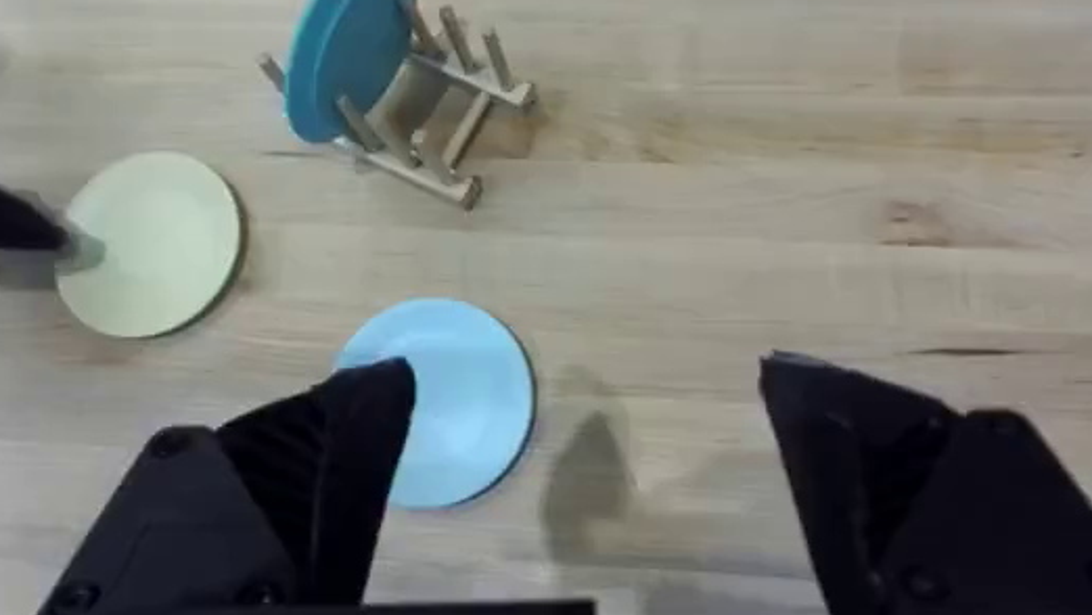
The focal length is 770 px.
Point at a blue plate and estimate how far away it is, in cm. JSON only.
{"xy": [436, 402], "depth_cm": 41.9}
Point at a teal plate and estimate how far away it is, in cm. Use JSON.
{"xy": [350, 38], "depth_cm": 37.8}
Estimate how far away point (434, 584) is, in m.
0.403
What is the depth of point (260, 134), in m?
0.472
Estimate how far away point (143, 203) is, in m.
0.468
